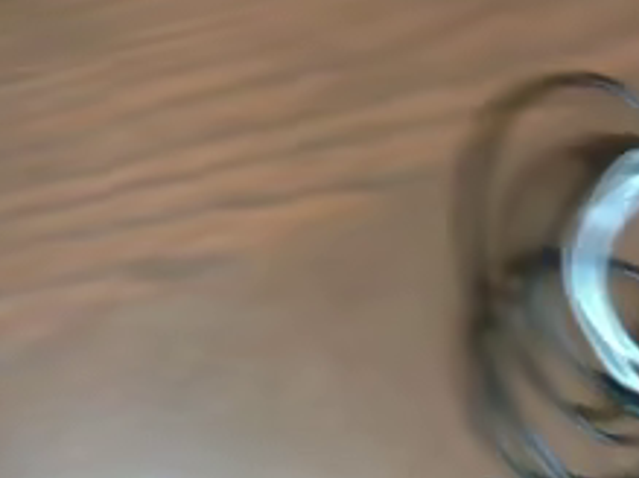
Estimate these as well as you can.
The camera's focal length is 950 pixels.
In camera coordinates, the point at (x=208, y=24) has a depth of 36.9 centimetres.
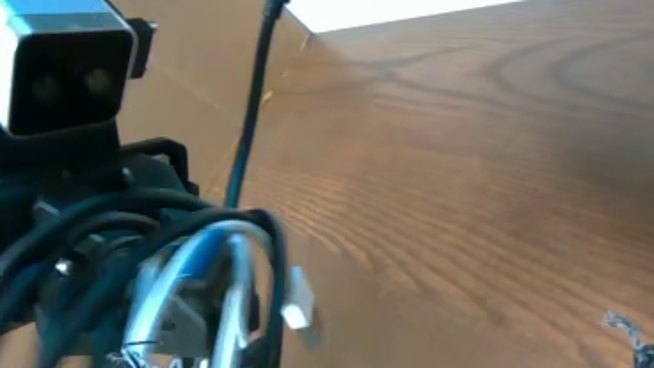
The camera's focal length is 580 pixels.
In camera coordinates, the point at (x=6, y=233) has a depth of 20.3 centimetres.
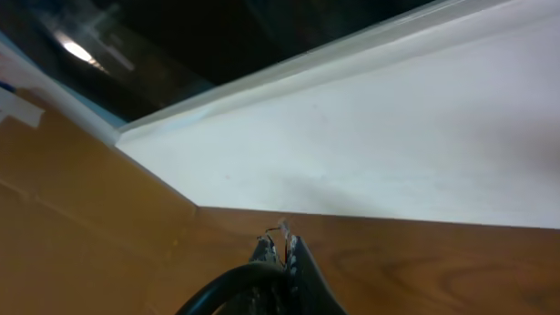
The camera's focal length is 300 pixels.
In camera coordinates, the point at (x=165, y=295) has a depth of 86.2 centimetres.
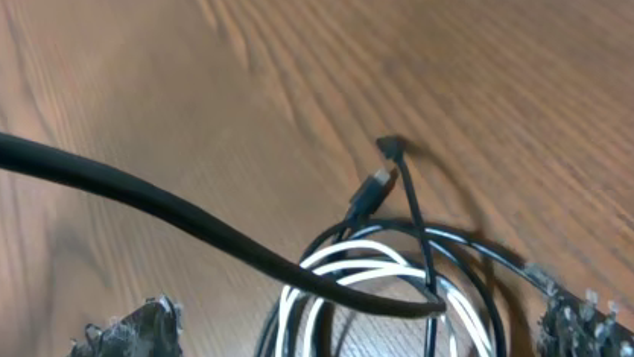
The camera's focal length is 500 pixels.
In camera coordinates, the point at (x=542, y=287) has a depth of 22.8 centimetres.
